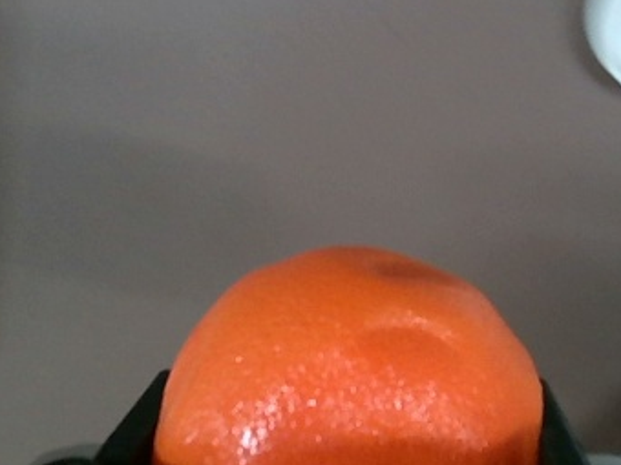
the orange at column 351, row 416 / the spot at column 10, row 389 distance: 35 cm
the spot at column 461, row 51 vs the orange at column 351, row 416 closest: the orange at column 351, row 416
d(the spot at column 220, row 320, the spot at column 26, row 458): 34 cm
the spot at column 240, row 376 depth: 12 cm
